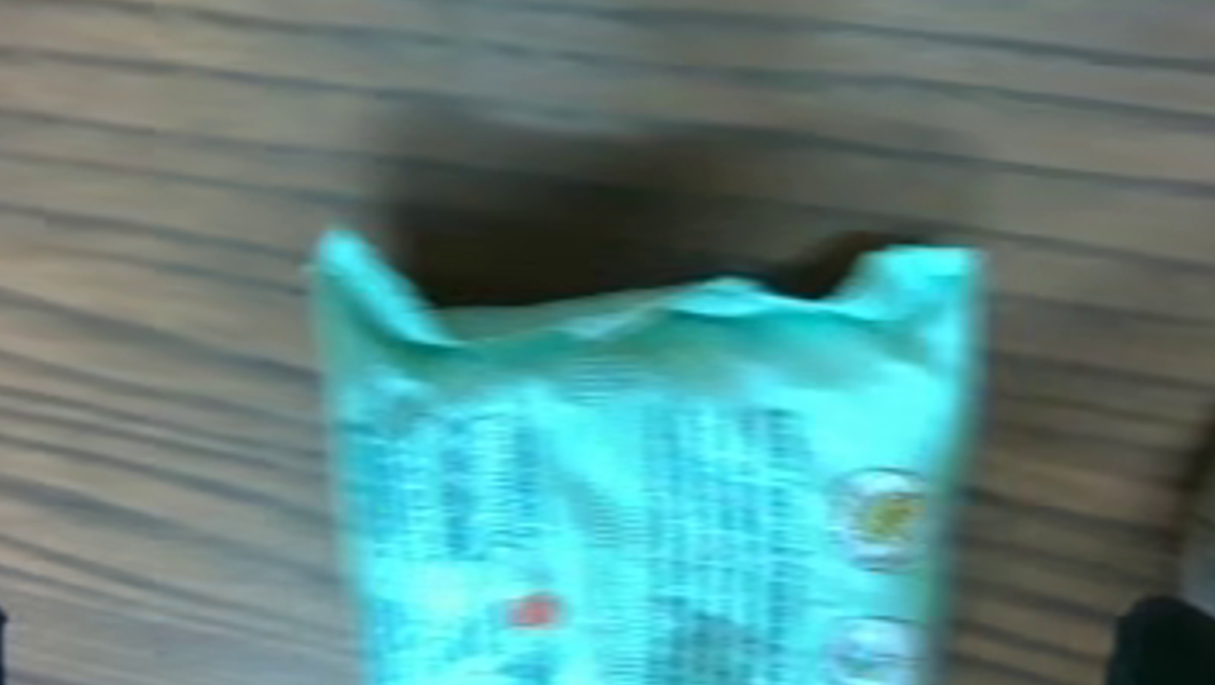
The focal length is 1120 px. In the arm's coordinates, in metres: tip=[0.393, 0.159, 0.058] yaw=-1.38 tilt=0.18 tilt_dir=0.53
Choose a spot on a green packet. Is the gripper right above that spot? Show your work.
Green packet: pixel (652, 466)
Where the gripper would land: (605, 447)
Gap right in the image ≈ 0.006 m
Gap up in the image ≈ -0.002 m
Image right, in the arm's axes = (cos(yaw), sin(yaw)) = (cos(-1.38), sin(-1.38)) = (0.190, -0.982)
Image up, in the arm's axes = (-sin(yaw), cos(yaw)) = (0.982, 0.190)
Move = gap right · image right + gap up · image up = 0.006 · (0.190, -0.982) + (-0.002) · (0.982, 0.190) = (-0.001, -0.006) m
Target = tip + move = (0.393, 0.159) + (-0.001, -0.006) = (0.392, 0.153) m
Length of the move = √((-0.001)² + (-0.006)²) = 0.006 m
Lined up (within 0.02 m)? 0.006 < 0.02, so yes
